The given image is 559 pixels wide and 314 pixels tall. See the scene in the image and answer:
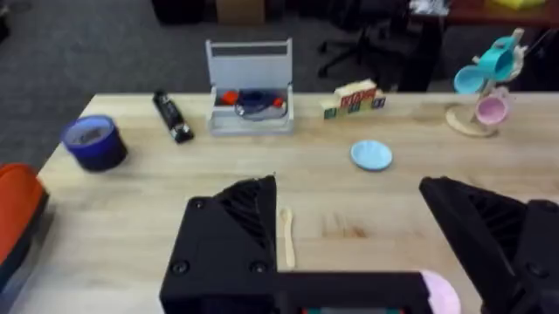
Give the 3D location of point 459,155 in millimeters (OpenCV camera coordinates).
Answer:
(365, -9, 635)

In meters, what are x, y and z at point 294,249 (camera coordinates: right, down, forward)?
(0.028, 0.141, 0.505)

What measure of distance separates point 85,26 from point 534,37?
396.8cm

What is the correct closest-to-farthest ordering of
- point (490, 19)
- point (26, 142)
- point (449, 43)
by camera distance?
point (490, 19) < point (26, 142) < point (449, 43)

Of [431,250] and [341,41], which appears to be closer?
[431,250]

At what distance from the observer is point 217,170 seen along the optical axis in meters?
0.625

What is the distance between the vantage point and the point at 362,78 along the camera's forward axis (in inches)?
94.40

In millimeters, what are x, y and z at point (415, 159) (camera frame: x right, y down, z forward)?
(275, -2, 631)

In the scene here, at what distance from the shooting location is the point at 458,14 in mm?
1375

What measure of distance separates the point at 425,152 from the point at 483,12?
1.130 meters

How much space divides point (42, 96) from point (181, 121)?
2.317 m

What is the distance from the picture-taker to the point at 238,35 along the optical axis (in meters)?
3.028

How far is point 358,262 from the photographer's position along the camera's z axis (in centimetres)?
48.6

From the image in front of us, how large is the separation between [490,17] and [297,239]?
1.415 m

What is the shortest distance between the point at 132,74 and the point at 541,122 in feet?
8.623

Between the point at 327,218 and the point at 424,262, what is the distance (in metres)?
0.161

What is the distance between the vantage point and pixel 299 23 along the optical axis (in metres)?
3.140

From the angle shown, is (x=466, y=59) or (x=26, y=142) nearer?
(x=26, y=142)

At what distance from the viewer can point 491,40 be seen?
2.729 meters

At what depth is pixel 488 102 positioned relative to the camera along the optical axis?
24.83 inches

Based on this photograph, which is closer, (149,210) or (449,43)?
(149,210)

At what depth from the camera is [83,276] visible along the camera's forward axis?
0.482m

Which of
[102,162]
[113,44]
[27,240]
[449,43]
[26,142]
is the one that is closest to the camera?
[27,240]
